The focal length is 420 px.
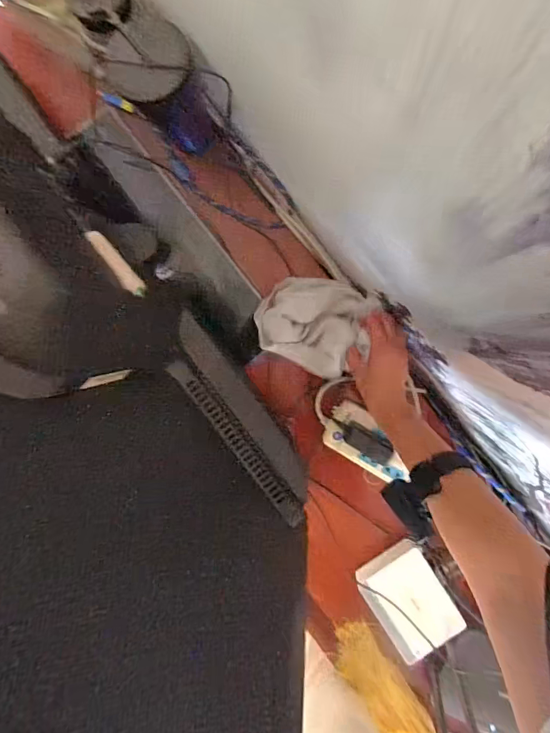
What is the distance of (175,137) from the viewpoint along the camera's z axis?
2.032 feet

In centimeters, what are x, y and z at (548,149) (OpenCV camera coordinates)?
(9.6, -7.6, 13.0)

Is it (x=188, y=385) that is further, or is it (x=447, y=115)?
(x=188, y=385)

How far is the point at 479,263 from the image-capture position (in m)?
0.236

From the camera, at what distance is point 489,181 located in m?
0.173

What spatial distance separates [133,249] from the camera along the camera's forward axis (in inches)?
22.61

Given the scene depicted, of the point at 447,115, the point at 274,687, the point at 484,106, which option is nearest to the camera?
the point at 484,106

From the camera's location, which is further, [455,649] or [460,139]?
[455,649]

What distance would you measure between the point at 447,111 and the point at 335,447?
52.7cm

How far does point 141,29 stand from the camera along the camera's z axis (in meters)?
0.471

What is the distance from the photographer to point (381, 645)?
68.7 cm

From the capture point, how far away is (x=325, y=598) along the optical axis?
714mm

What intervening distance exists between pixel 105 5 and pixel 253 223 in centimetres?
31.7

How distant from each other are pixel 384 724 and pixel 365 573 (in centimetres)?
24.3

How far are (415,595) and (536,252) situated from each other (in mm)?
636

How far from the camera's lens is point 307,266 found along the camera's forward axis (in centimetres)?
68.0

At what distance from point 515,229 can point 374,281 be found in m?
0.341

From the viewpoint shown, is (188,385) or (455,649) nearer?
(188,385)

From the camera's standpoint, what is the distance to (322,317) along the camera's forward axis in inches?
23.59

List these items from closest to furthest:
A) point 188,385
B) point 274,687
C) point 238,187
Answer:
1. point 274,687
2. point 188,385
3. point 238,187

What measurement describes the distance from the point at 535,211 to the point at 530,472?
43.9 centimetres

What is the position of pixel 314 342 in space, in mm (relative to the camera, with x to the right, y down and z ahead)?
(62, -39, 607)

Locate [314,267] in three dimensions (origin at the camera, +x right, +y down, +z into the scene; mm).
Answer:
(70, -168, 678)
